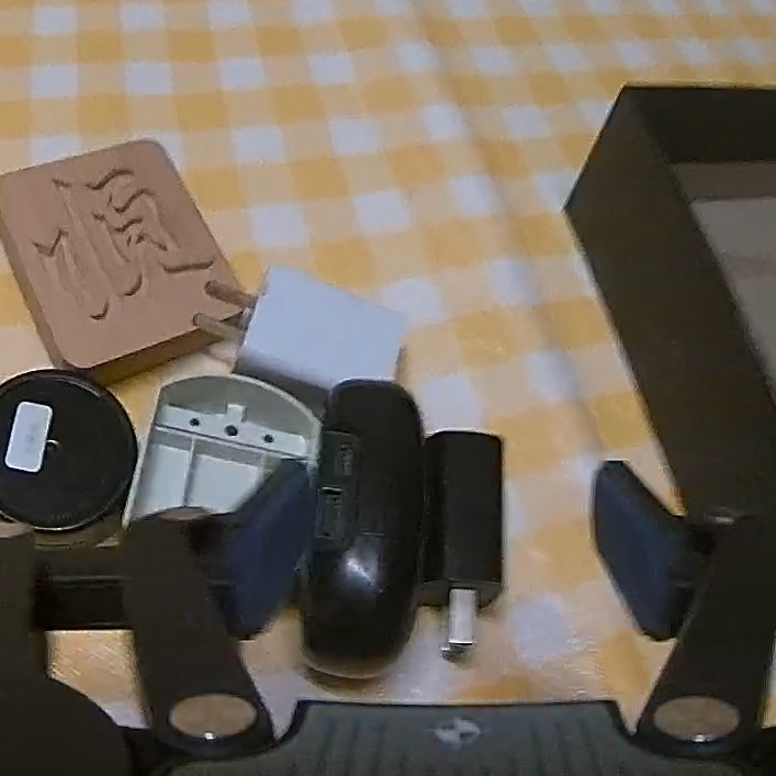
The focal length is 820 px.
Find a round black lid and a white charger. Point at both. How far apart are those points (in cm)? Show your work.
Round black lid: at (51, 449), depth: about 20.1 cm
White charger: at (306, 336), depth: about 24.0 cm
Gap in the image plane: about 7.2 cm
Depth gap = 24.0 - 20.1 = 3.9 cm
Distance = sqrt(gap in the image plane^2 + depth gap^2) = sqrt(7.2^2 + 3.9^2) = 8.2 cm
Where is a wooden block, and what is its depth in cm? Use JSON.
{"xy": [112, 251], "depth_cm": 24.3}
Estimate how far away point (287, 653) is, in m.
0.21
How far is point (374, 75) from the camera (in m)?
0.34
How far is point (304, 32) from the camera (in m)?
0.35
